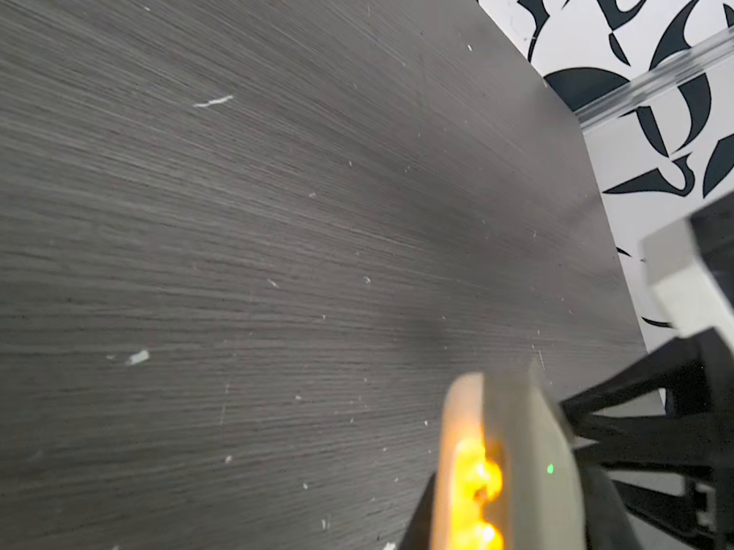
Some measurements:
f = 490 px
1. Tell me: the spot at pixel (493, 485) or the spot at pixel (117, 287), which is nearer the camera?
The spot at pixel (493, 485) is nearer.
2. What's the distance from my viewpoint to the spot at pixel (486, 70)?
It's roughly 54.2 cm from the lens.
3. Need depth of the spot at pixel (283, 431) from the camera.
Depth: 23.1 cm.
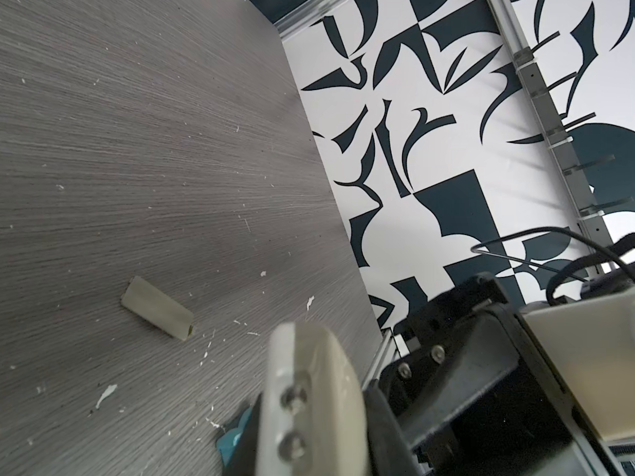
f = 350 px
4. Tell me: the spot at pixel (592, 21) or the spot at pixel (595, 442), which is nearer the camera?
The spot at pixel (595, 442) is nearer.
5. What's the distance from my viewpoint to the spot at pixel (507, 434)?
It's roughly 14.8 cm from the lens.
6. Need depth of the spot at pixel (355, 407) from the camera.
Depth: 7.1 cm.
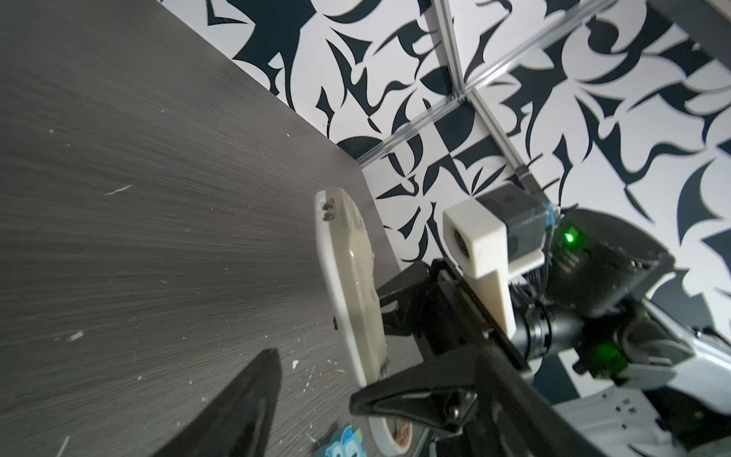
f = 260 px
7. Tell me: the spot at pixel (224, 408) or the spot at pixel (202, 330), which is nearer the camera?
The spot at pixel (224, 408) is nearer.
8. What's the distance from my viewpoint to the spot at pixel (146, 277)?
It's roughly 21.5 cm from the lens.
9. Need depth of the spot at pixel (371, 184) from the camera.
Depth: 95.9 cm.
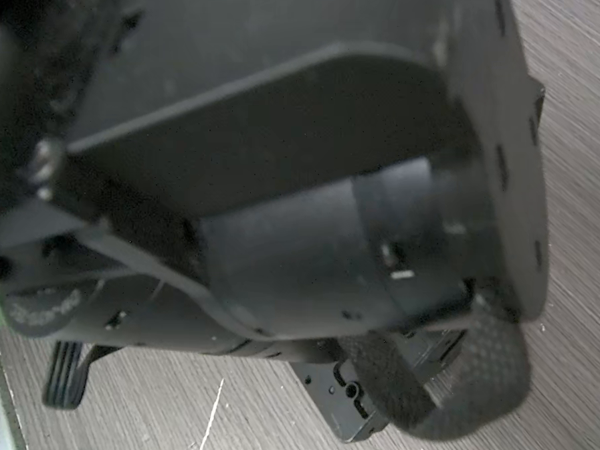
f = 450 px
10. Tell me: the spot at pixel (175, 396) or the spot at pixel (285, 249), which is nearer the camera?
The spot at pixel (285, 249) is nearer.
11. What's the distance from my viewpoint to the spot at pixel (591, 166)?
It's roughly 28.2 cm from the lens.
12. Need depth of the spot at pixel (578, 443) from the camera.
Depth: 21.0 cm.
